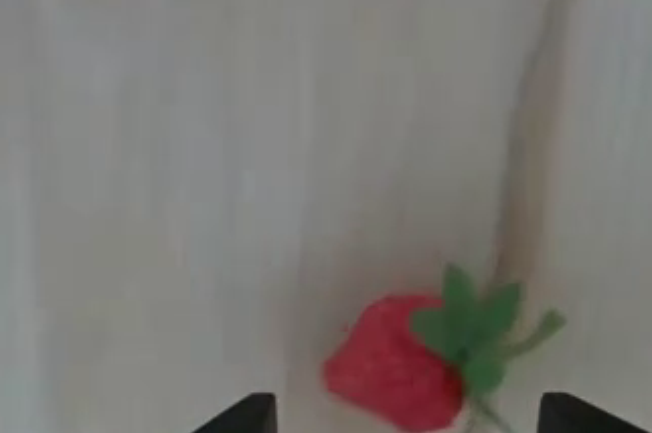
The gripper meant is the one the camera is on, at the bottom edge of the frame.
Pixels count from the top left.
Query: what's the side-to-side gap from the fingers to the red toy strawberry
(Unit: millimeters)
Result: right 5
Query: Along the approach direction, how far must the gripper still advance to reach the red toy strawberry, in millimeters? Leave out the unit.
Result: 41
